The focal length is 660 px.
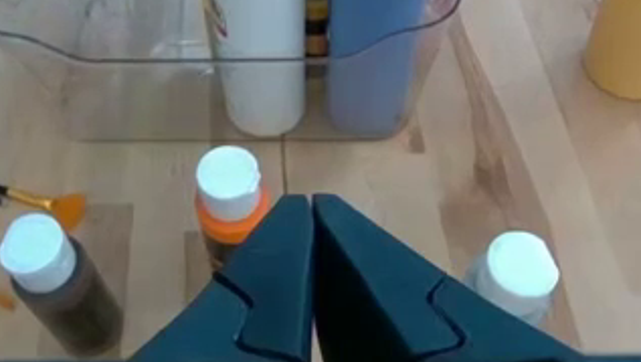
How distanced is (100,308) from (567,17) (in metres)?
0.364

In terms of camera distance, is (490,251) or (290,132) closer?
(490,251)

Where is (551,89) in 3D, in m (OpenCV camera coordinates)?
(0.147, -0.059, 0.430)

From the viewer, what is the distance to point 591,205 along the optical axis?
1.274ft

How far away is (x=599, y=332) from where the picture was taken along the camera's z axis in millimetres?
350

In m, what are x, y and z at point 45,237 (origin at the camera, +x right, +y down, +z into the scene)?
(-0.112, 0.023, 0.259)

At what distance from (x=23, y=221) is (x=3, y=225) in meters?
0.127

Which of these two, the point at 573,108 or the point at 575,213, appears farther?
the point at 573,108

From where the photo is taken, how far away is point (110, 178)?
389 mm

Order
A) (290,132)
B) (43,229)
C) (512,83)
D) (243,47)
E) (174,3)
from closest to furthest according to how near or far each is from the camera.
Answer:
(43,229) < (243,47) < (290,132) < (512,83) < (174,3)

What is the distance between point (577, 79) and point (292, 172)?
0.198m

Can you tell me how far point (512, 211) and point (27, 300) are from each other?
26.1cm

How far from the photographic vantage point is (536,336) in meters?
0.066

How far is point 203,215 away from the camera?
0.954ft

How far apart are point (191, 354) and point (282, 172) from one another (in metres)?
0.337

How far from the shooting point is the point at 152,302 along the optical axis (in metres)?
0.351

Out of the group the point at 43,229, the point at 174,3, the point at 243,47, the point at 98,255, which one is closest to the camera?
the point at 43,229

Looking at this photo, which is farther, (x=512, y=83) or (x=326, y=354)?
(x=512, y=83)

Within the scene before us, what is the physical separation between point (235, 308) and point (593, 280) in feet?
1.102

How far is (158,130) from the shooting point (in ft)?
1.305

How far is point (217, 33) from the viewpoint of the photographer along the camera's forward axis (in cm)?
33.9

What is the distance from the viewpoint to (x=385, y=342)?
71mm

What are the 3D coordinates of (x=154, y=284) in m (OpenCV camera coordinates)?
(-0.091, 0.056, 0.356)
